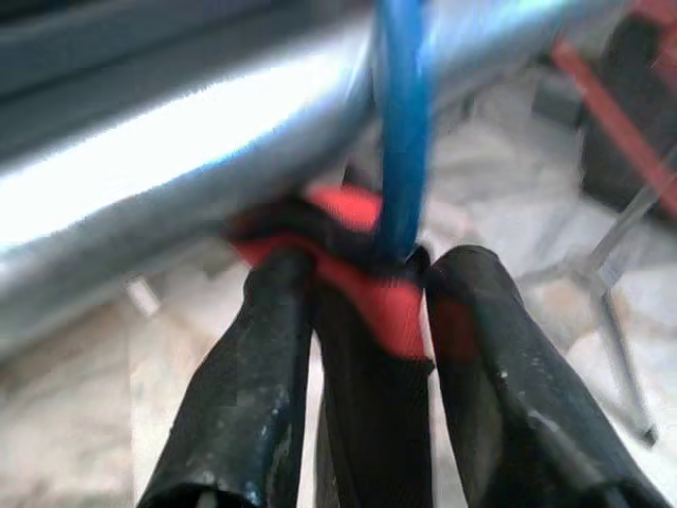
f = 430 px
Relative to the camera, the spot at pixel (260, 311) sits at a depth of 7.4 centimeters.
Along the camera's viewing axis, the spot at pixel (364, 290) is 8.6 centimeters out.
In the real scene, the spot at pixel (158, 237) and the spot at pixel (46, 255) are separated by 1.8 centimeters, point to point.
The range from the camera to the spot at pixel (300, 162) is 8.5 centimeters.
